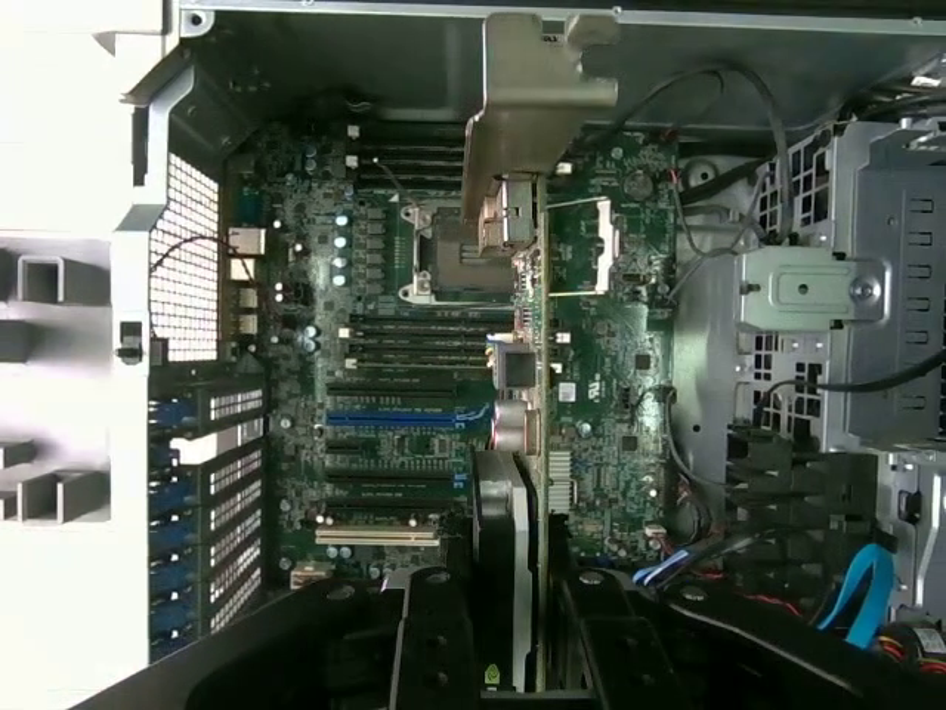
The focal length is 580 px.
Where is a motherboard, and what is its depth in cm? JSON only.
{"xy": [376, 314], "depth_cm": 40.6}
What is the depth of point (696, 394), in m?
0.430
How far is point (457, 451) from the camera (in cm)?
41.3
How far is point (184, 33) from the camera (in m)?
0.258
